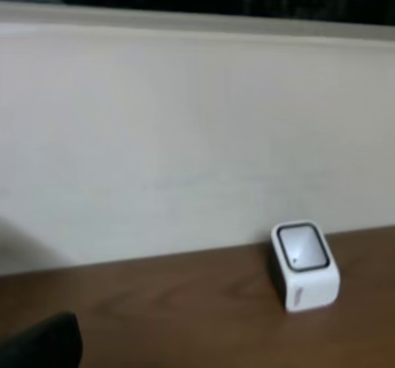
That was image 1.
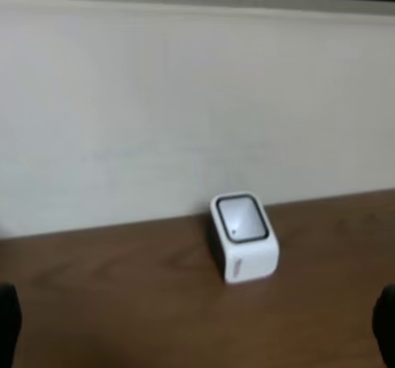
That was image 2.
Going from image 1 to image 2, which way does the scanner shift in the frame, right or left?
left

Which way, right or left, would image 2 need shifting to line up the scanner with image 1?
right

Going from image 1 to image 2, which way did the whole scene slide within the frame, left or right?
left

